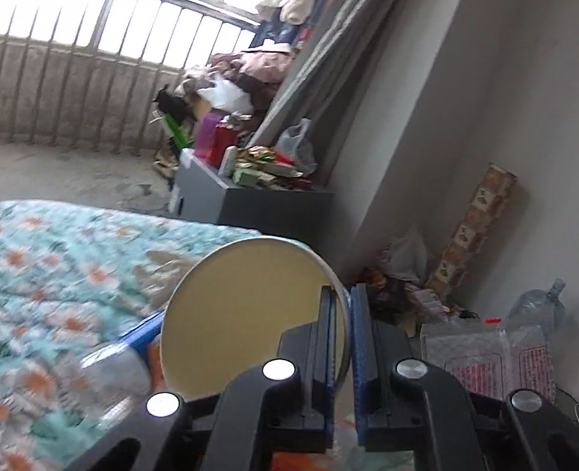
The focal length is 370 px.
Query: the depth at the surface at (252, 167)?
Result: About 1.32 meters
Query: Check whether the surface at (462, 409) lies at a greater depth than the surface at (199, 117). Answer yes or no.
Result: No
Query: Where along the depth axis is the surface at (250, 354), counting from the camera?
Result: About 0.13 meters
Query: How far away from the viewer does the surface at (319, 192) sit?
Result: About 1.50 meters
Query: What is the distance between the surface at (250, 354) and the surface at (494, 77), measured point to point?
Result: About 2.00 meters
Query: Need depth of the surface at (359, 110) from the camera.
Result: About 1.57 meters
